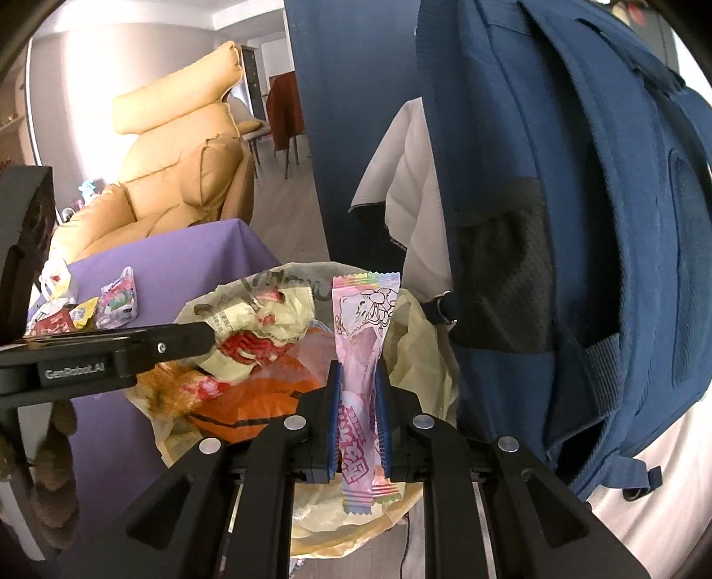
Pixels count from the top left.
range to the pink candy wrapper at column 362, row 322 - 124 millimetres.
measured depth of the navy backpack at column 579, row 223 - 80 millimetres.
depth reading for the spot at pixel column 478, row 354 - 105 millimetres.
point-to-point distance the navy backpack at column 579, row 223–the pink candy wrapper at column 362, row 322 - 104 millimetres.
